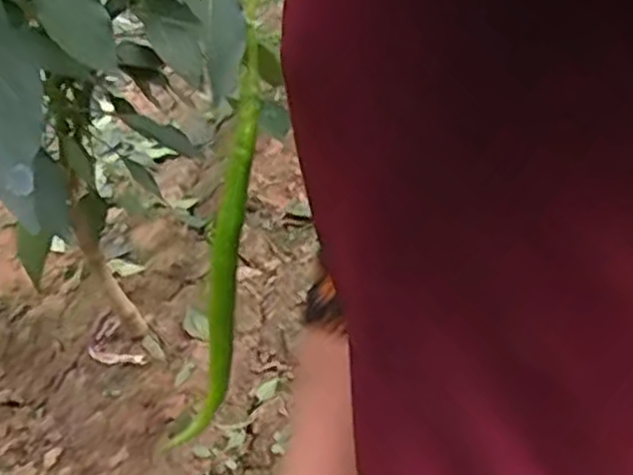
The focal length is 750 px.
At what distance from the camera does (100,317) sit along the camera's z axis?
3.029ft

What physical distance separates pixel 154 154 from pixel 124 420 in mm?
646

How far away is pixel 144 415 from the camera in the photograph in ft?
2.53

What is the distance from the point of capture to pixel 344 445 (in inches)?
15.94

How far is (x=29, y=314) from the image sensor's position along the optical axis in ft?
3.20

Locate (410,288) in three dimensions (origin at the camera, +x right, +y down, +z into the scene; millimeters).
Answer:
(23, 13, 189)

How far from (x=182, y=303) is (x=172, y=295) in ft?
0.08

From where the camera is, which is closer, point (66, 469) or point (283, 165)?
point (66, 469)

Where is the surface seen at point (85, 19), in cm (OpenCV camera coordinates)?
(-10.8, -10.2, 35.0)

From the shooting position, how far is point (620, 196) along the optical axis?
170 mm

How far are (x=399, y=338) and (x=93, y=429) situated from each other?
0.66 m

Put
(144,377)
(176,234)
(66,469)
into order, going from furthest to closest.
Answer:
1. (176,234)
2. (144,377)
3. (66,469)

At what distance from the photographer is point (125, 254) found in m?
1.01

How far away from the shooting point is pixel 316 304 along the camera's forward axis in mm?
433

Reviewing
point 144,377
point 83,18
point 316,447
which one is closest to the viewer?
point 83,18

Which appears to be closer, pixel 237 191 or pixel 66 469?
pixel 237 191

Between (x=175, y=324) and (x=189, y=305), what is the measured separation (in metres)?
0.03

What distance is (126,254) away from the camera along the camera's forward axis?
1016 mm

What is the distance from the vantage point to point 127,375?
0.84m

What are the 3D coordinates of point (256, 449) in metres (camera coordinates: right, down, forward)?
(-0.057, 0.203, 0.722)

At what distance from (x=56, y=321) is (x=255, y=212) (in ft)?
1.03

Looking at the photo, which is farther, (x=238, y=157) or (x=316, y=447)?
(x=316, y=447)

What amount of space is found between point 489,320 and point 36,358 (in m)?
0.81
